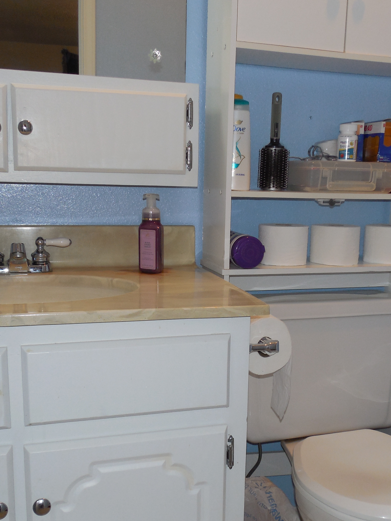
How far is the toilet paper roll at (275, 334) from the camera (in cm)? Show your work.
Endpoints: (270, 315), (270, 374)
Physical size ≈ 12.5 cm
Size in the image = 374 − 315 = 59 px
Focal length ≈ 600 px
Distance from the camera = focal length × physical size / size in the image = 600 × 12.5 / 59 = 127.1 cm
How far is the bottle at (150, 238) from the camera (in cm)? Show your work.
Endpoints: (150, 193), (150, 273)
Physical size ≈ 19.3 cm
Size in the image = 273 − 193 = 80 px
Distance from the camera = focal length × physical size / size in the image = 600 × 19.3 / 80 = 144.8 cm
